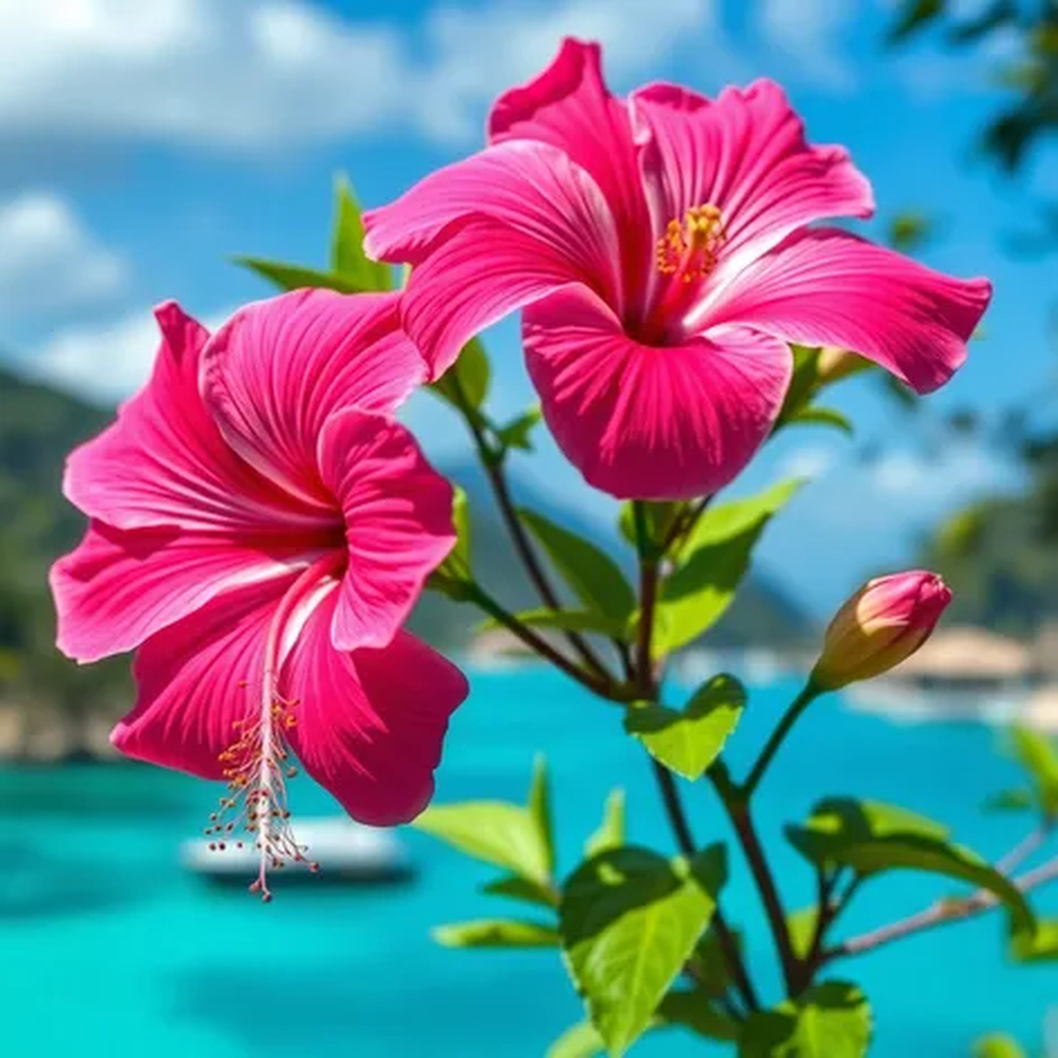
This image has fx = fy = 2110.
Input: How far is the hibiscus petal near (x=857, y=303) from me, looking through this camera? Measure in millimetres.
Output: Roughly 444 millimetres
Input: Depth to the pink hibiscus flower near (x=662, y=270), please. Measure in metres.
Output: Roughly 0.484 metres
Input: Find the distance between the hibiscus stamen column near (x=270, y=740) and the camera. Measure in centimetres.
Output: Roughly 43.5 centimetres
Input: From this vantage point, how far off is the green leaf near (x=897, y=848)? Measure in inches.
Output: Roughly 20.6 inches
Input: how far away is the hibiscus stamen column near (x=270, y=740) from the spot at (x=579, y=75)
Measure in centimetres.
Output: Roughly 17.4 centimetres
